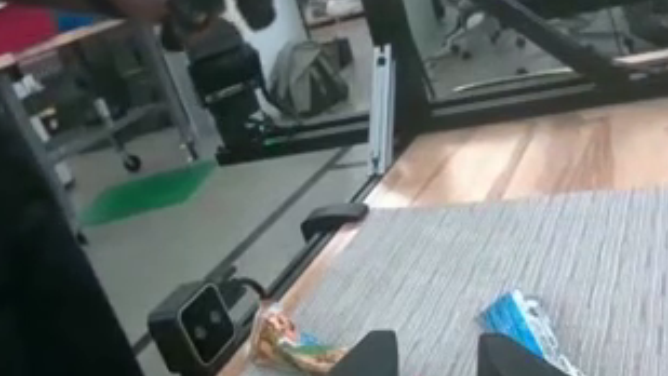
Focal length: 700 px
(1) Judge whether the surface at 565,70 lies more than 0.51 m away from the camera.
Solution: Yep.
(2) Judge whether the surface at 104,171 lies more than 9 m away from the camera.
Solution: Nope.
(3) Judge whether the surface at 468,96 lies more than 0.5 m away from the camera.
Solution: Yep.
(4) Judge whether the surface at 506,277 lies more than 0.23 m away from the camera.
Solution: Yep.
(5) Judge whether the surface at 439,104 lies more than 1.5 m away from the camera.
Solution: Nope.
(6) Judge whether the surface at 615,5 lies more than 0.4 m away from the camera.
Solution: Yep.
